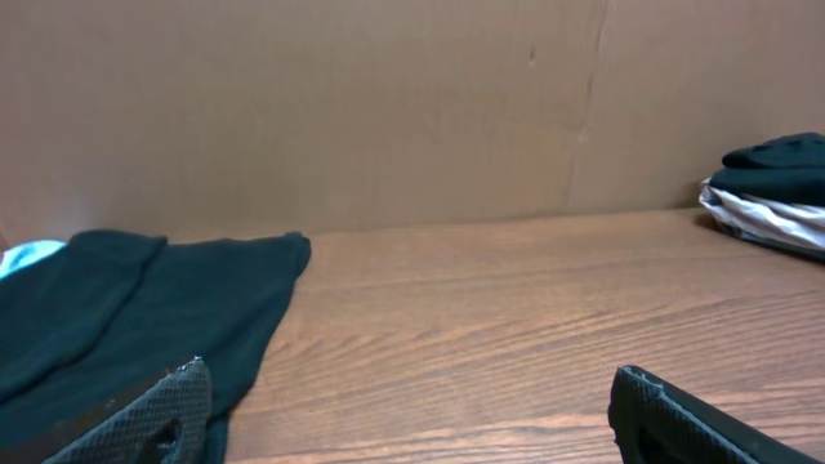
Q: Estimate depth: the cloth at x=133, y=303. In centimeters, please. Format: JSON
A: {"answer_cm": 42.9}
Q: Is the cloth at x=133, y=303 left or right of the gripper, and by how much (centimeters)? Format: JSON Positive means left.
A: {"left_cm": 29.1}
